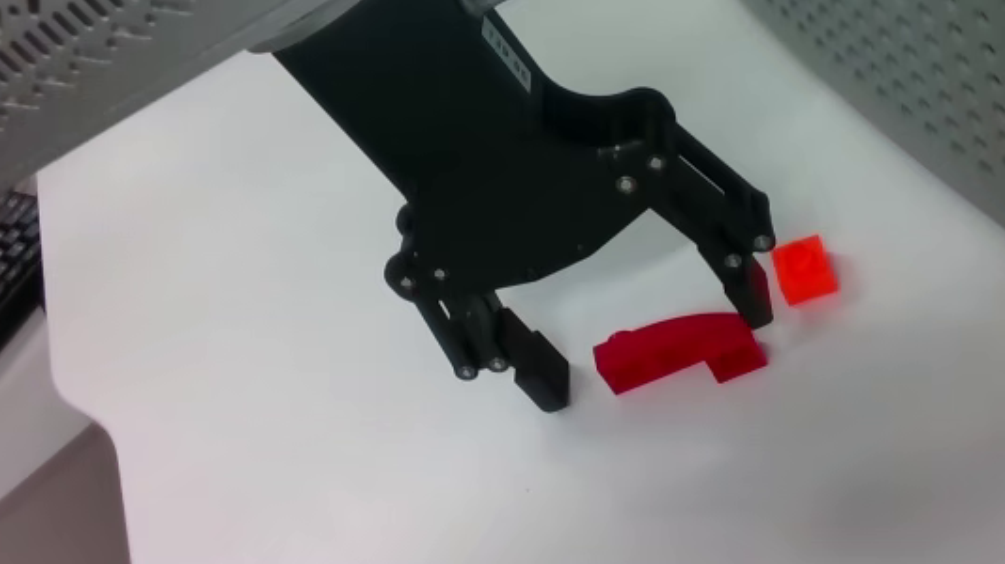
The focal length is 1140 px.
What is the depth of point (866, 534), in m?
0.286
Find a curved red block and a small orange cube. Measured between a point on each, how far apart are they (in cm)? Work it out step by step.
Curved red block: at (680, 350), depth ≈ 32.7 cm
Small orange cube: at (806, 271), depth ≈ 33.3 cm
Gap in the image plane ≈ 4.3 cm
Depth gap = 33.3 - 32.7 = 0.6 cm
Total distance = √(gap in the image plane² + depth gap²) = √(4.3² + 0.6²) = 4.3 cm
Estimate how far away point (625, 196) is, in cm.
26.9
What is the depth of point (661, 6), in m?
0.445
